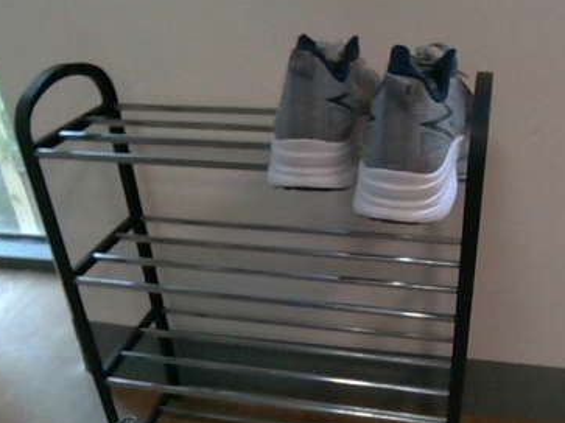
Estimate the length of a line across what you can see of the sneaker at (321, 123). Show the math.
True size ~ 13.7 cm
Edge pixels: (307, 188), (339, 46)
Size in the image = sqrt((339 - 307)**2 + (188 - 46)**2) = 146 px
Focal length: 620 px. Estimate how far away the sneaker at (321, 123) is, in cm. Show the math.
Distance = focal length * true size / size in the image = 620 * 13.7 / 146 = 58.2 cm
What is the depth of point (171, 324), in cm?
97.9
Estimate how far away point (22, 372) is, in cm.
115.4
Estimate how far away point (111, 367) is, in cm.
91.4
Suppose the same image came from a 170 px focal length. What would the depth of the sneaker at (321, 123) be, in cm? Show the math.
Distance = focal length * true size / size in the image = 170 * 13.7 / 146 = 16.0 cm
